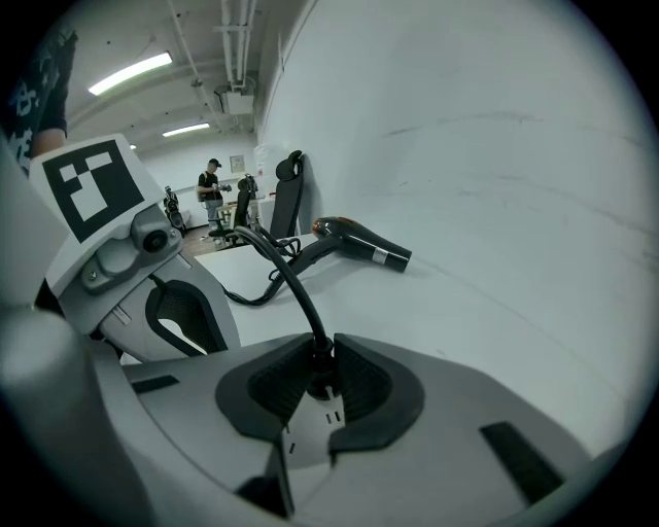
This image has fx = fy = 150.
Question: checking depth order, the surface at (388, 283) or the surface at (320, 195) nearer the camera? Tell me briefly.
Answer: The surface at (388, 283), I think.

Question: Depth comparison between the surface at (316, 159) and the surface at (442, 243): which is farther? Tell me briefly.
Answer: The surface at (316, 159) lies farther out.

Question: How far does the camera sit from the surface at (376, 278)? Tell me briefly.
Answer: The surface at (376, 278) sits about 290 mm away.

